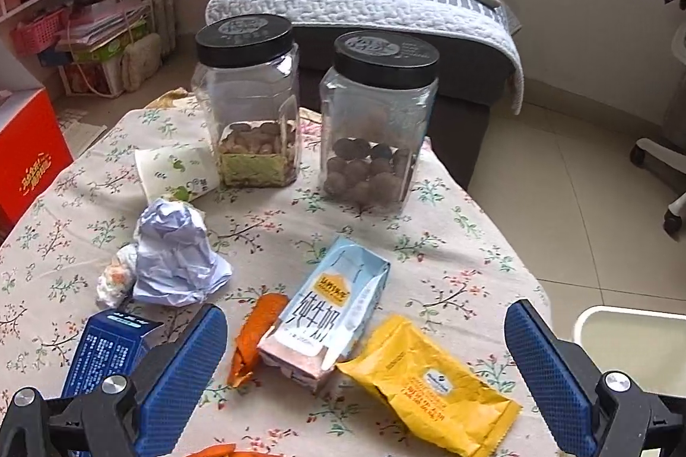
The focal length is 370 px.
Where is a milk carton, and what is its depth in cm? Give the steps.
Position in the image: (326, 311)
Edge pixels: (299, 290), (364, 336)
Size in pixels = sqrt((364 - 299)^2 + (336 - 290)^2) = 80 px
Real size ≈ 6.0 cm
Depth = focal length * real size / size in pixels = 370 * 6.0 / 80 = 27.8 cm
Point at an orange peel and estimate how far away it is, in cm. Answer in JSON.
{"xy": [254, 336], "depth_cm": 24.9}
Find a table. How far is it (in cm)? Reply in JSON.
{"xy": [456, 231], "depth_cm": 37.8}
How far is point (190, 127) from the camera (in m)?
0.441
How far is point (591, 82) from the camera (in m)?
1.065
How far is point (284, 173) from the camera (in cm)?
38.0
